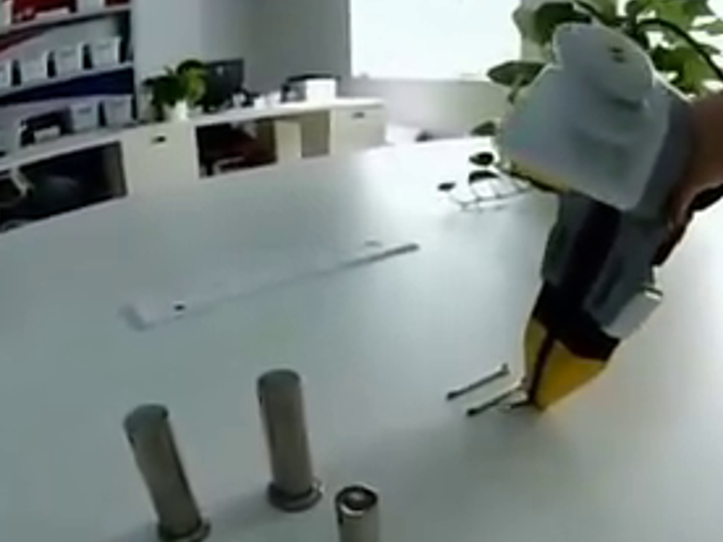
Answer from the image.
[request] If you stretched a string from the surface at 365,480 straight to the surface at 273,284, how long would it be?
[reply] 10.9 in
[request] Is the surface at 588,239 less than 20 in from the camera?
[reply] yes
[request] If you measured straight from the surface at 234,210 to the surface at 488,100 with a ruler, what would you get?
[reply] 120.2 in
[request] Looking at this photo, what's the depth of the surface at 273,284?
[reply] 19.9 in
[request] how far is it the surface at 703,362 to the surface at 588,239
[reply] 6.6 in
[request] nearer the camera? the surface at 365,480 or the surface at 30,129
[reply] the surface at 365,480
[request] Out of the surface at 703,362 and the surface at 488,100, which one is the farther away?
[reply] the surface at 488,100
